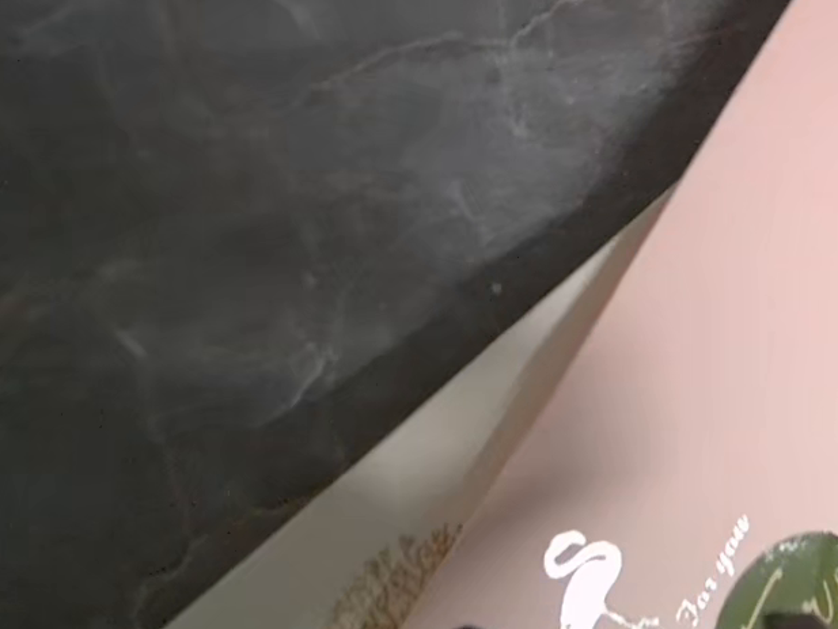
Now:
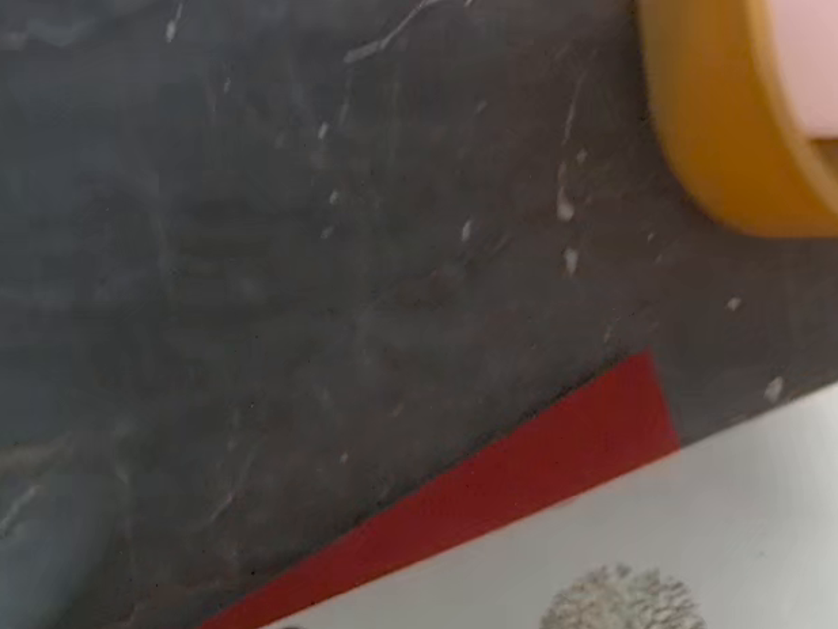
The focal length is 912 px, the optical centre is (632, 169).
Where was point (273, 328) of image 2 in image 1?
[355, 82]
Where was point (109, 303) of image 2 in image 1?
[52, 51]
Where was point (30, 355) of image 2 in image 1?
out of view
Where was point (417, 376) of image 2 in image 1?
[600, 152]
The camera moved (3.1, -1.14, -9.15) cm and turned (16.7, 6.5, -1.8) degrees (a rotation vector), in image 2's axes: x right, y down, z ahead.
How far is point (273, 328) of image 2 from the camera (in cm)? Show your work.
In image 1: (355, 82)
Lens distortion: small, but non-square pixels can throw off triangulation
Depth ≈ 19.8 cm
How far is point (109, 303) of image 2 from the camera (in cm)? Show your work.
In image 1: (52, 51)
Lens distortion: small
Corrected for the turn = (52, 51) rotated by (-16.7, -6.5, 1.8) degrees = (-107, 299)
Disparity in x = -107 − 109 = -216 px
Pixels from centre = -107 − 632 = -739 px
Depth = (focal length × move right − pixels from centre × move ahead) / disparity = (912 × 3.1 − (-739) × (-9.15)) / (-216) = (2827.2 − 6761.85) / (-216) = -3934.65 / (-216) = 18.2 cm
